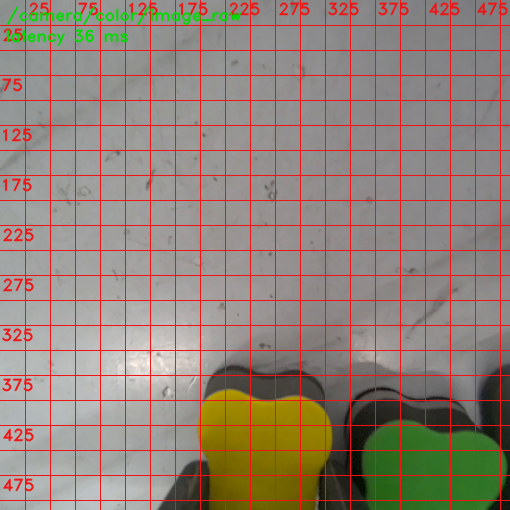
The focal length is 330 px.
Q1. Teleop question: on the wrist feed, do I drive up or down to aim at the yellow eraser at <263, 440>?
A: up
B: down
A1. A: up

